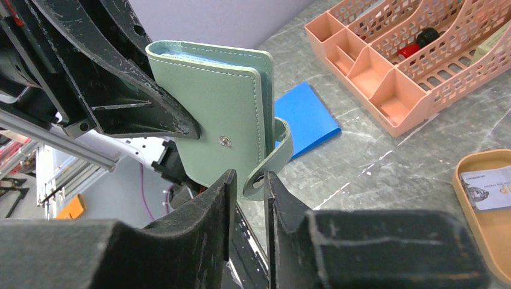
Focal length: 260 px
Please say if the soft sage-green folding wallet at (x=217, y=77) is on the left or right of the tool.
Left.
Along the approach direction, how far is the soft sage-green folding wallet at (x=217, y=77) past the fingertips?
Approximately 3.2 centimeters.
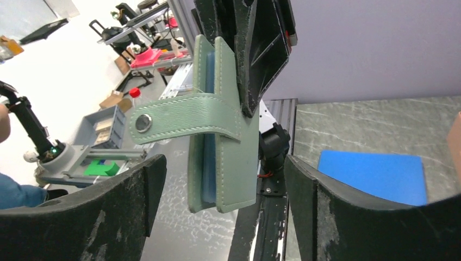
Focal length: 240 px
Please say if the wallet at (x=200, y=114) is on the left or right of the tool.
Left.
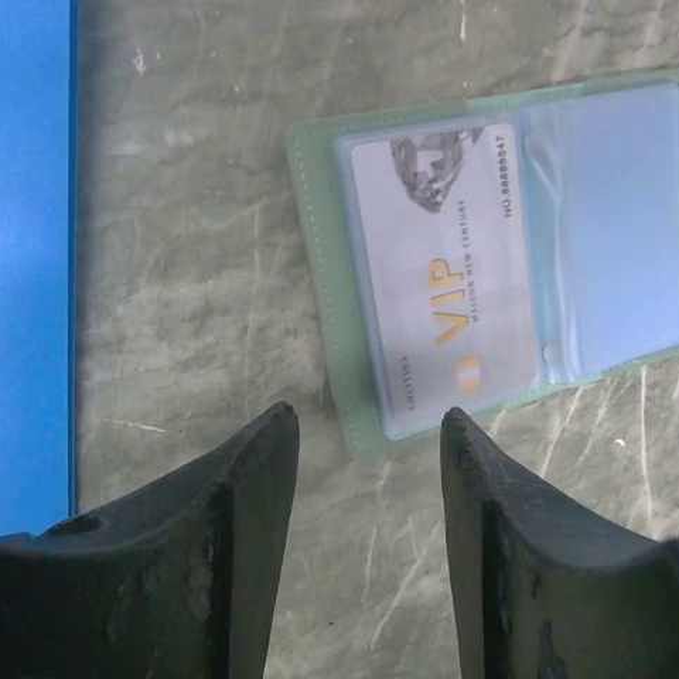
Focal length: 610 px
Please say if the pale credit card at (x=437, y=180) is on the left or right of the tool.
Right.
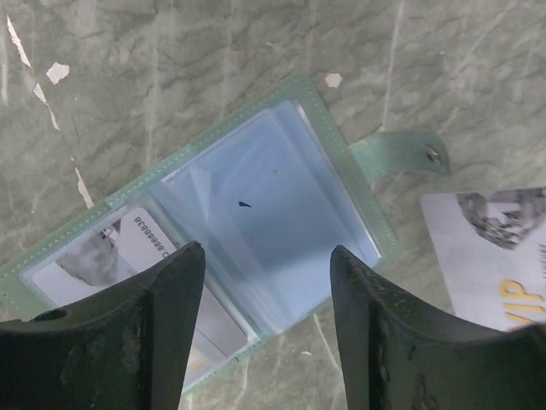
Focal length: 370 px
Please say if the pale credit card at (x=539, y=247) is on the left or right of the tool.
Right.
